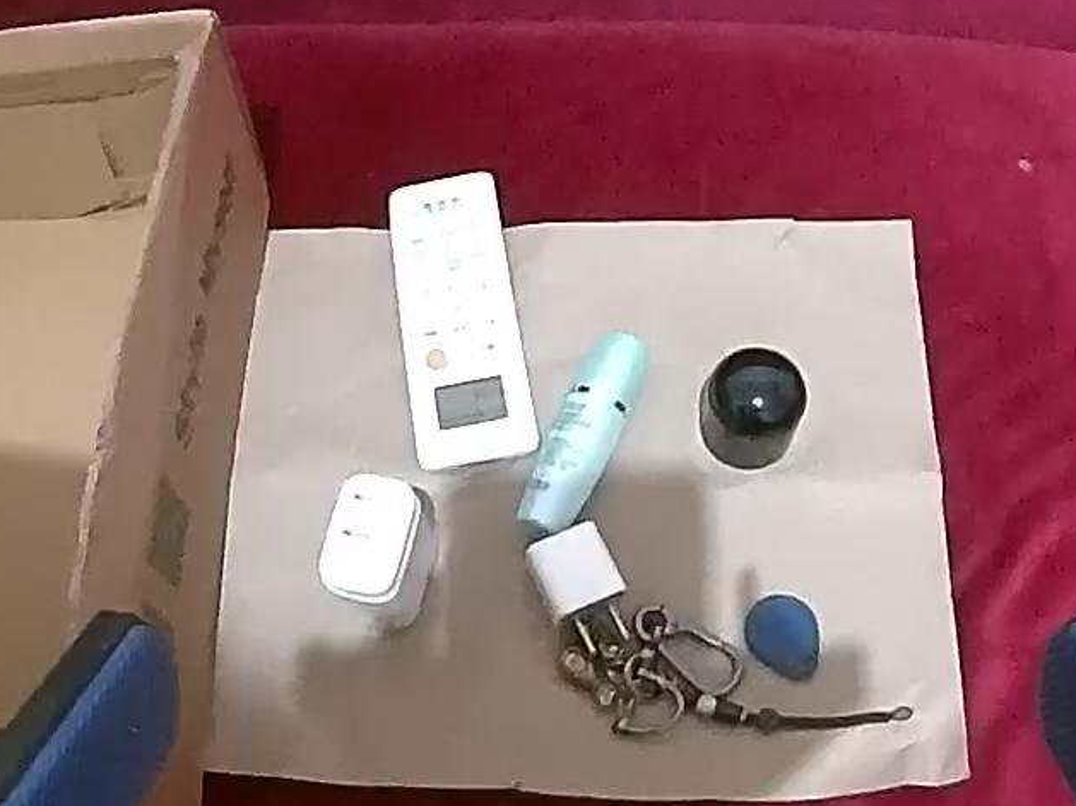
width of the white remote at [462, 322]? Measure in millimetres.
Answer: Something like 49 mm.
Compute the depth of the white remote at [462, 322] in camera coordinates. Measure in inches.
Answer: Its depth is about 16.8 in.
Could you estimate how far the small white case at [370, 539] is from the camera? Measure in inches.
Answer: About 13.6 in from the camera.
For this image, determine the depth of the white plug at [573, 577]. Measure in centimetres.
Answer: Maybe 36.8 cm.
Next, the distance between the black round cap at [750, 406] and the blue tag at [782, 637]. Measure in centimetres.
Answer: 8.8 cm or so.
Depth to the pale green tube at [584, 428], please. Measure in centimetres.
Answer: Looks like 39.9 cm.
